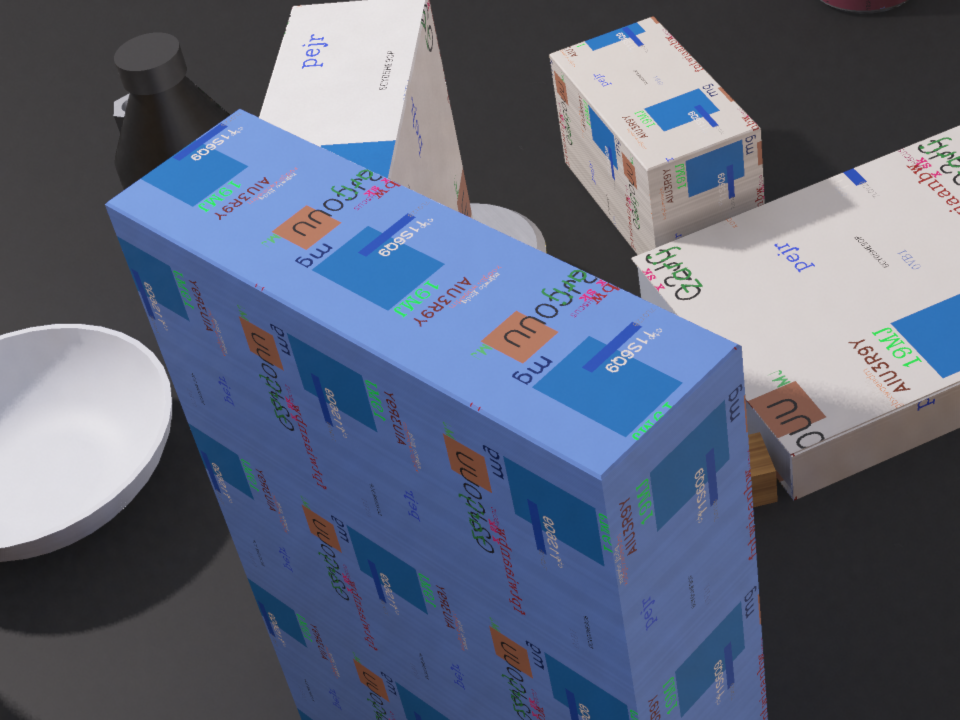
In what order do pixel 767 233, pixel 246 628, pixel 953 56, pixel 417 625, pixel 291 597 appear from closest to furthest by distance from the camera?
1. pixel 417 625
2. pixel 291 597
3. pixel 246 628
4. pixel 767 233
5. pixel 953 56

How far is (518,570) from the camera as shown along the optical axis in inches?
19.40

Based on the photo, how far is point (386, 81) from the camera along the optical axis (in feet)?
2.241

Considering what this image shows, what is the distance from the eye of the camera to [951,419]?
31.06 inches

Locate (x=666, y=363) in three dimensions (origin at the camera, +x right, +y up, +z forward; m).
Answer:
(0.048, -0.001, 0.453)

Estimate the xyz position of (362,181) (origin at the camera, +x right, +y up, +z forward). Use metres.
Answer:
(-0.035, 0.053, 0.528)

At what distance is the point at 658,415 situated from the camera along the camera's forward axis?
440mm

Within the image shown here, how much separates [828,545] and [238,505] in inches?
10.73

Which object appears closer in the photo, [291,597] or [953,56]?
[291,597]

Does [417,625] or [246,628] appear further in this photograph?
[246,628]

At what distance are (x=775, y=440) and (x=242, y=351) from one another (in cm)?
31.8

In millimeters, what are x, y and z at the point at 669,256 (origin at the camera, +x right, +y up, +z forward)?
(93, 51, 864)

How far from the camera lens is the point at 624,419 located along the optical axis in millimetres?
441

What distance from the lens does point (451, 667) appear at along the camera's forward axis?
573 mm

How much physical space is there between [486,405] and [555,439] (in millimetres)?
23

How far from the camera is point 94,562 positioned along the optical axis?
0.816 m

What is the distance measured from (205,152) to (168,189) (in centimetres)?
1.9

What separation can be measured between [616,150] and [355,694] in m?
0.338

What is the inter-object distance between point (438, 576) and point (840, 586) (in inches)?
10.44

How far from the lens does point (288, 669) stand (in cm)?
69.8

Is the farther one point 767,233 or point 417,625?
point 767,233

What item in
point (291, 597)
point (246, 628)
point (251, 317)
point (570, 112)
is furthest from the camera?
point (570, 112)

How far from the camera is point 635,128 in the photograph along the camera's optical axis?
0.870 m
